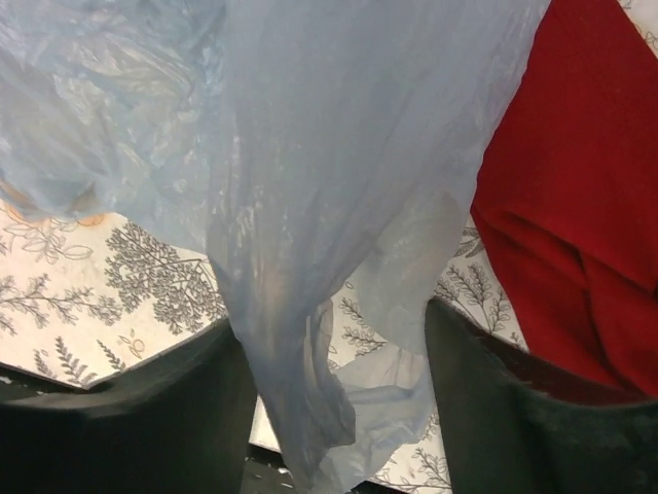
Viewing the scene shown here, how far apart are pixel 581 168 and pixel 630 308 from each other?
0.066m

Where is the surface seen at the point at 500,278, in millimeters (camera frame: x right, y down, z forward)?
(83, 15, 211)

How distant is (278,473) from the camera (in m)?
0.254

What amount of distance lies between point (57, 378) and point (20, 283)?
64 mm

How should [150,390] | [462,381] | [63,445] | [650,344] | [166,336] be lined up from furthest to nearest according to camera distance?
[166,336] > [650,344] > [462,381] > [150,390] > [63,445]

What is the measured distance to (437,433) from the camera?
0.759 feet

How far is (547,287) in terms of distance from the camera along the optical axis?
20.2cm

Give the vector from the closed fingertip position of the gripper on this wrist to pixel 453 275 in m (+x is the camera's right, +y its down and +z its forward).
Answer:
(0.058, -0.006, 0.074)

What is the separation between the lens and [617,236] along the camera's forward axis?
7.45 inches

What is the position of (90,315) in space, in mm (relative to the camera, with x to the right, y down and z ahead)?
(-145, 42, 275)

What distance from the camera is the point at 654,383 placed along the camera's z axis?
188mm

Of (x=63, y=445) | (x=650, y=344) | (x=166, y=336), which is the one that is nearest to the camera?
(x=63, y=445)

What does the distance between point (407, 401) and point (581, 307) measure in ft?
0.304

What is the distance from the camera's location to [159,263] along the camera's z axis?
0.261 metres

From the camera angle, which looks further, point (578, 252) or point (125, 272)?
point (125, 272)

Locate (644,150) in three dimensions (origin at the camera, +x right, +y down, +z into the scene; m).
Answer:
(0.138, -0.042, 0.187)

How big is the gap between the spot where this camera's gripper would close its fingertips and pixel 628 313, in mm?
134

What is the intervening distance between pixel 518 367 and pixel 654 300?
0.150m

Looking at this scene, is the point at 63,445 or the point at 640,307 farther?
the point at 640,307

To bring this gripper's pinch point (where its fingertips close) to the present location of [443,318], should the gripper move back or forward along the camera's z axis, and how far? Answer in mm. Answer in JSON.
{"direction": "back", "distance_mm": 29}

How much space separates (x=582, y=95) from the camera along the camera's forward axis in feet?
0.637

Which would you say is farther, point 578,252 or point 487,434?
point 578,252

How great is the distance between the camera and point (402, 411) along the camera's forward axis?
0.695ft

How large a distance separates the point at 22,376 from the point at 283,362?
25.1cm

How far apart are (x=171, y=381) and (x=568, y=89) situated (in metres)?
0.202

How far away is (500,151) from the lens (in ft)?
0.661

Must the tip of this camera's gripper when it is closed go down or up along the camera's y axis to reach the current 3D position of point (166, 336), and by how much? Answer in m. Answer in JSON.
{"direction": "down", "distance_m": 0.032}
